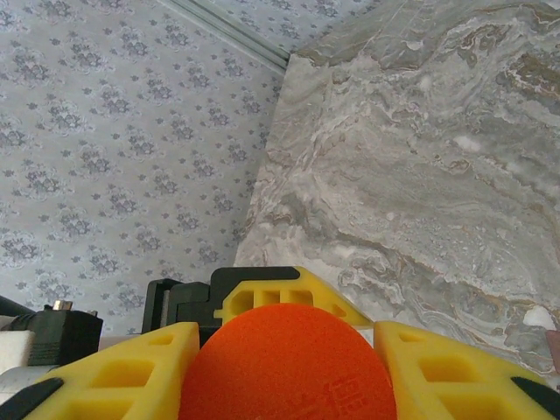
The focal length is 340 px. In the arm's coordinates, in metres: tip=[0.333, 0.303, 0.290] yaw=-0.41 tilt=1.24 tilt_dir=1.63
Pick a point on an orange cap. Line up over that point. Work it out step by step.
Orange cap: at (289, 367)
Where the gripper would land: (285, 339)
Gap right in the image ≈ 0.013 m
Gap up in the image ≈ -0.009 m
Image right, in the arm's axes = (cos(yaw), sin(yaw)) = (cos(-0.41), sin(-0.41)) = (0.917, -0.399)
Image up, in the arm's axes = (-sin(yaw), cos(yaw)) = (0.399, 0.917)
Move = gap right × image right + gap up × image up = 0.013 × (0.917, -0.399) + (-0.009) × (0.399, 0.917) = (0.008, -0.013) m
Target = tip + move = (0.333, 0.303) + (0.008, -0.013) = (0.341, 0.290) m
Distance to move = √(0.008² + (-0.013)²) = 0.015 m
Lined up before the move (within 0.02 m)? 0.015 < 0.02, so yes
